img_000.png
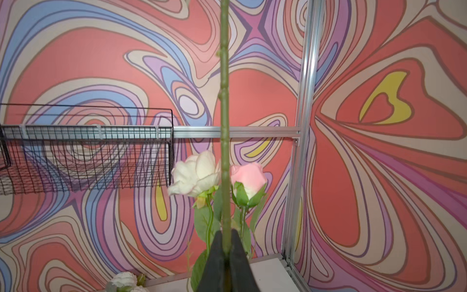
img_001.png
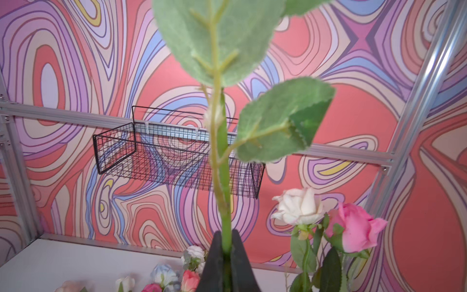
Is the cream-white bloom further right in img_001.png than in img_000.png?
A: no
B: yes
B: yes
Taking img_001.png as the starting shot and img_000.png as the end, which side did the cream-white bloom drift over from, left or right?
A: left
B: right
B: right
